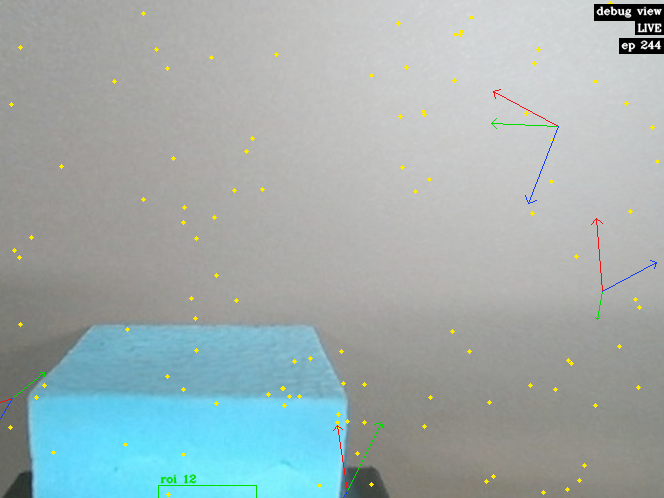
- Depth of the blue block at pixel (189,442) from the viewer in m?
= 0.122
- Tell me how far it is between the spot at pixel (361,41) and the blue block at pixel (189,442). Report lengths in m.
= 0.111
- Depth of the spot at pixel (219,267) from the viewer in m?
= 0.180
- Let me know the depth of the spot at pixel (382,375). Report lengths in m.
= 0.190
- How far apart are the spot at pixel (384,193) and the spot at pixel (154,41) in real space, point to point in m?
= 0.072
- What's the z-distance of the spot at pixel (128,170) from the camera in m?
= 0.174
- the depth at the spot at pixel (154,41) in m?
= 0.171
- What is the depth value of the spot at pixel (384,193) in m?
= 0.184
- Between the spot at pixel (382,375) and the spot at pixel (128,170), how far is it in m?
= 0.088
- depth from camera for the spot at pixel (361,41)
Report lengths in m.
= 0.179
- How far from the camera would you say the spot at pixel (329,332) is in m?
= 0.187
